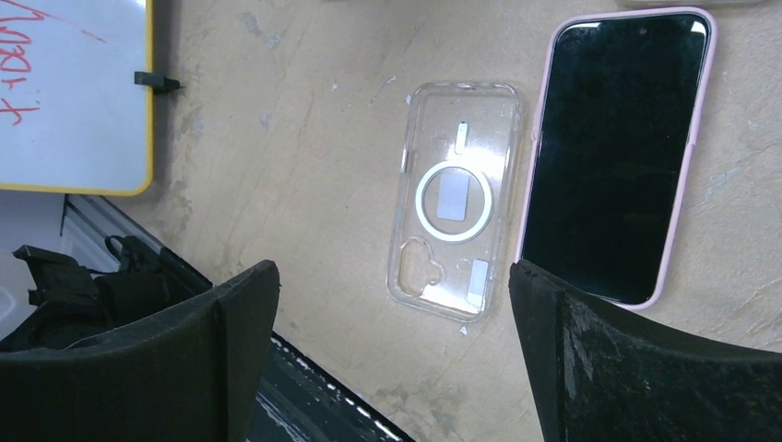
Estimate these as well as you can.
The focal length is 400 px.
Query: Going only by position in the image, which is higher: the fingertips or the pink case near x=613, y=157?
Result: the pink case near x=613, y=157
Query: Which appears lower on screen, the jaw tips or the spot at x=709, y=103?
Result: the jaw tips
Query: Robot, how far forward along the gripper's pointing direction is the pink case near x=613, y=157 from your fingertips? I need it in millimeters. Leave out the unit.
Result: 78
